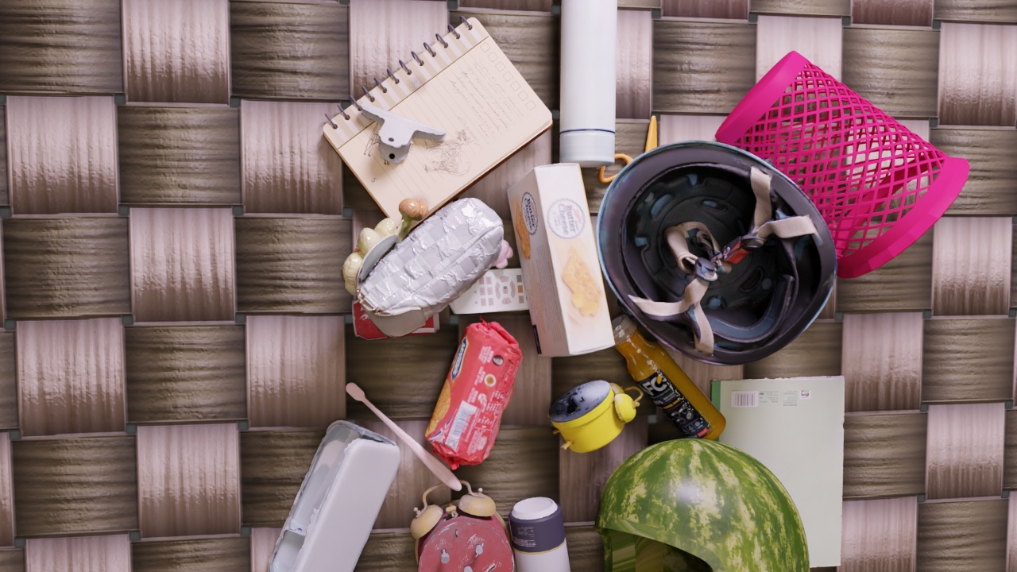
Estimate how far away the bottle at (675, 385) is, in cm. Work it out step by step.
Opposite edges: (611, 322), (716, 439)
Actual size ~ 19.3 cm
Apparent size = sqrt((716 - 611)**2 + (439 - 322)**2) = 157 px
Focal length ~ 730 px
Depth = focal length * actual size / apparent size = 730 * 19.3 / 157 = 89.7 cm
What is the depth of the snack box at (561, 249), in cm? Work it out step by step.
Opposite edges: (541, 166), (576, 355)
Actual size ~ 21.8 cm
Apparent size = sqrt((576 - 541)**2 + (355 - 166)**2) = 192 px
Depth = focal length * actual size / apparent size = 730 * 21.8 / 192 = 82.9 cm
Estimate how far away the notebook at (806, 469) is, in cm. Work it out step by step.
Opposite edges: (812, 377), (812, 568)
Actual size ~ 24.8 cm
Apparent size = 568 - 377 = 191 px
Depth = focal length * actual size / apparent size = 730 * 24.8 / 191 = 94.8 cm
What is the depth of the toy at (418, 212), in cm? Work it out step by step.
Opposite edges: (404, 199), (513, 255)
Actual size ~ 14.4 cm
Apparent size = sqrt((513 - 404)**2 + (255 - 199)**2) = 123 px
Depth = focal length * actual size / apparent size = 730 * 14.4 / 123 = 85.5 cm
